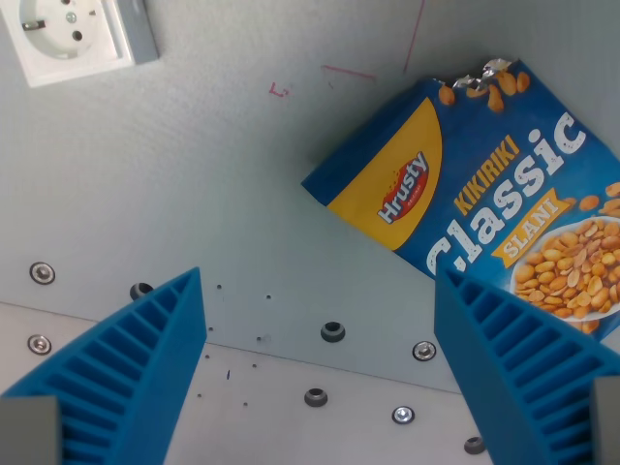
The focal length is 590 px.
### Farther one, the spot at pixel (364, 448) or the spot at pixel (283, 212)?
The spot at pixel (364, 448).

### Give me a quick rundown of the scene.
Two blue ribbed gripper fingers reach in from the bottom corners over a grey surface with a paler strip along the bottom, dotted with screws and dark round holes. A blue and yellow foil snack packet lies on the right, and a white power socket sits at the top left. There are a few red pen marks near the top.

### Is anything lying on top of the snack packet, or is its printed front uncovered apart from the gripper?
nothing on top of it

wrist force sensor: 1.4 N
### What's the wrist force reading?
1.4 N

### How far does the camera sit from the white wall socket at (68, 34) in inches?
Approximately 12.8 in.

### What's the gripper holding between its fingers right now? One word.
nothing

